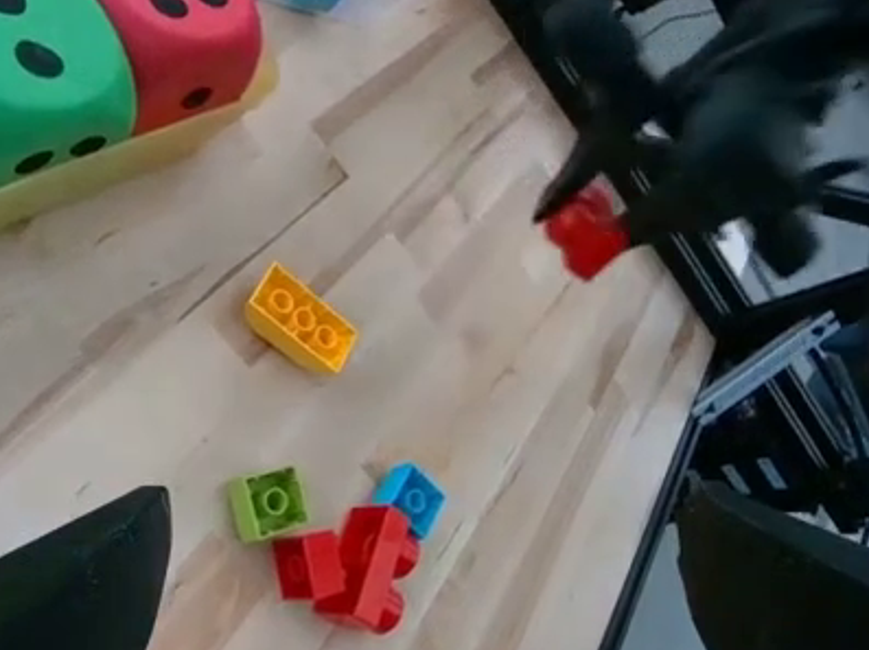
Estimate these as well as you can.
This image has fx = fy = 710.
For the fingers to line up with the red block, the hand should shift 116 millimeters to the right.
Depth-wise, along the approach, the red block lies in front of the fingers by 297 millimeters.
